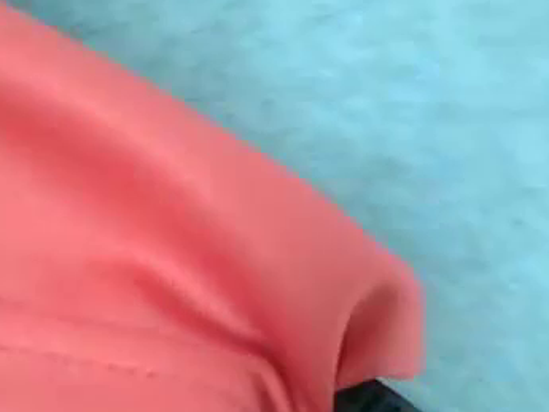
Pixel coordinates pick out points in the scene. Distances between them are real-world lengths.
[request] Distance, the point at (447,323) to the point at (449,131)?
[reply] Close to 11.1cm.
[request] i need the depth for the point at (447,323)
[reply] About 39.5cm from the camera.
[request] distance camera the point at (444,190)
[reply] 40.6cm from the camera.
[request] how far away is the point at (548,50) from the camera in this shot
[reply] Roughly 44.8cm.
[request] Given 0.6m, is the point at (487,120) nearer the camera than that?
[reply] yes
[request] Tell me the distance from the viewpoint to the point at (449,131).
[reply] Close to 41.2cm.
